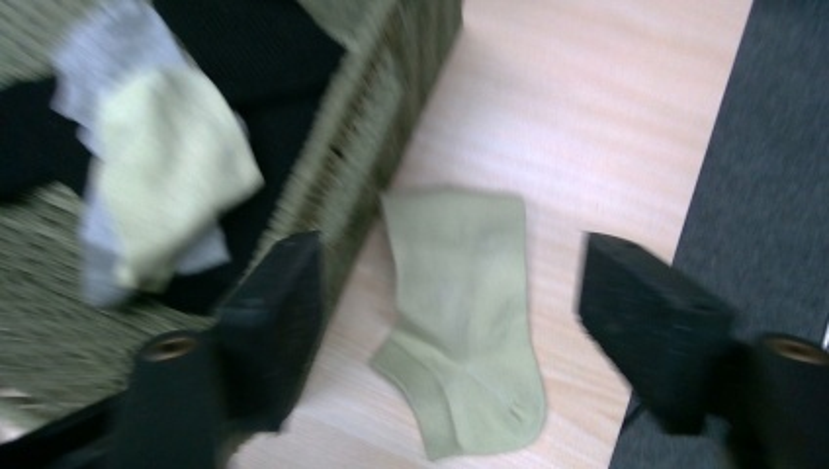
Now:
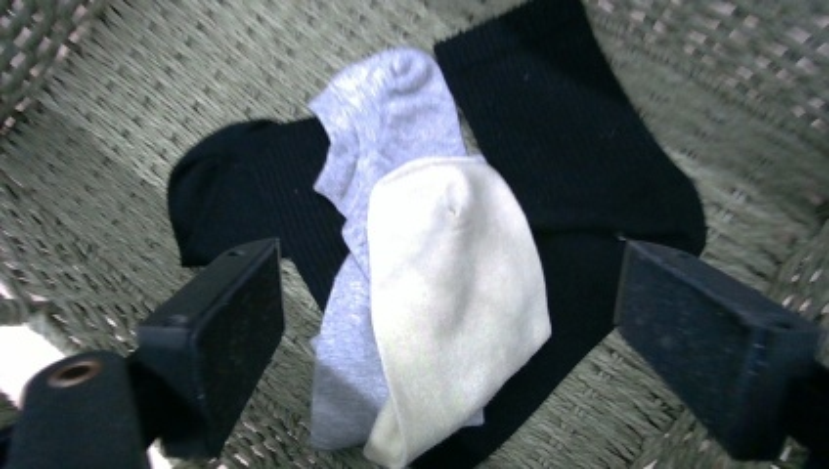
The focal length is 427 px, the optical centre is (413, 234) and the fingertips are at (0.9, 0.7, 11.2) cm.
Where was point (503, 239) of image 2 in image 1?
[198, 107]
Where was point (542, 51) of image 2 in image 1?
out of view
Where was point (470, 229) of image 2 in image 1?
[165, 103]
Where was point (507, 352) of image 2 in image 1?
[212, 186]
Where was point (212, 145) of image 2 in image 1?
out of view
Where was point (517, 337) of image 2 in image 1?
[221, 176]
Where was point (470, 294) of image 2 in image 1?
[172, 148]
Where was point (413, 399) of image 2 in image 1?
[132, 227]
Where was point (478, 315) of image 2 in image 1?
[181, 162]
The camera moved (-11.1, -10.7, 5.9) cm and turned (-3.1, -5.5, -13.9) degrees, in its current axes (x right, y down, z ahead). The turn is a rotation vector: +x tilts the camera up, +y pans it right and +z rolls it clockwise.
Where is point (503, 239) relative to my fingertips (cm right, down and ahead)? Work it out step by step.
In image 1: (198, 107)
Lens distortion: small
With the camera's turn undone = (198, 107) rotated by (3.1, 5.5, 13.9) degrees = (281, 45)
Parallax in x = 281 - 503 = -222 px
Pixels from centre = 281 - 413 = -132 px
Depth = (focal length * move right - pixels from centre * move ahead) / parallax = (427 * (-11.1) - (-132) * 5.9) / (-222) = (-4739.7 - (-778.8)) / (-222) = -3960.9 / (-222) = 17.8 cm
Right of the camera = (x - centre x) * depth / focal length = (503 - 413) * 17.8 / 427 = 3.8 cm
Down from the camera = (y - centre y) * depth / focal length = (239 - 234) * 17.8 / 427 = 0.2 cm
Offset = (right, down, depth) - fingertips = (3.8, 0.2, 17.8) - (0.9, 0.7, 11.2) = (2.9, -0.5, 6.6) cm
Is that point where the fingertips would close? no
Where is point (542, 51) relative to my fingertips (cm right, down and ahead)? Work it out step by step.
In image 1: out of view, so can't triangulate
Depth: about 20.4 cm
Right of the camera = (x - centre x) * depth / focal length = (542 - 413) * 20.4 / 427 = 6.2 cm
Down from the camera = (y - centre y) * depth / focal length = (51 - 234) * 20.4 / 427 = -8.7 cm
Offset = (right, down, depth) - fingertips = (6.2, -8.7, 20.4) - (0.9, 0.7, 11.2) = (5.3, -9.4, 9.2) cm
Is that point where the fingertips would close? no
